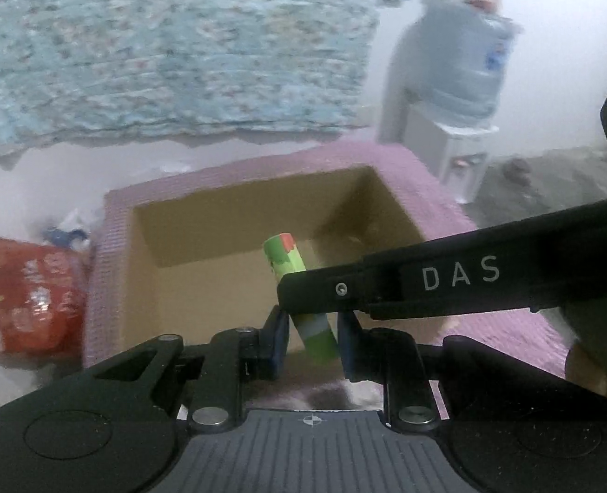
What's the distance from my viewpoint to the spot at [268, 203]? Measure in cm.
41
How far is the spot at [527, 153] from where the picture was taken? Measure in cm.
149
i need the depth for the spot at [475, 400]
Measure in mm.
63
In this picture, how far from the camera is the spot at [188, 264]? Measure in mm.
437
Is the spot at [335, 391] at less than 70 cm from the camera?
Yes
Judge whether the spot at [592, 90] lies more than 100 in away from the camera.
No
